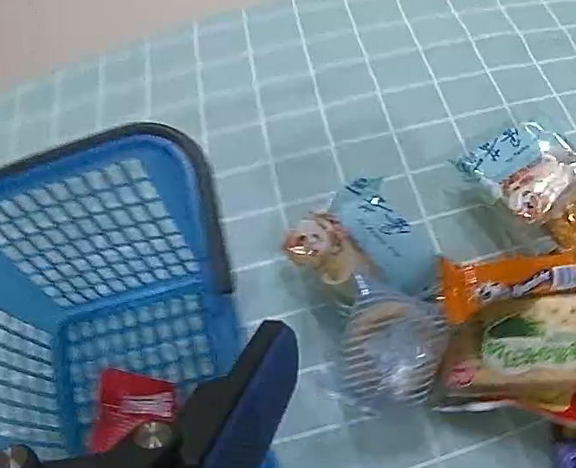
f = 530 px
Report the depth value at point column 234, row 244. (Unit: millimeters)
333 millimeters.
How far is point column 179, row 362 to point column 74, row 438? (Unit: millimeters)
89 millimeters.
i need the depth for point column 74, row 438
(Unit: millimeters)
297 millimeters.
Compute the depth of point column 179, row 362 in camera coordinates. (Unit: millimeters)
308 millimeters.
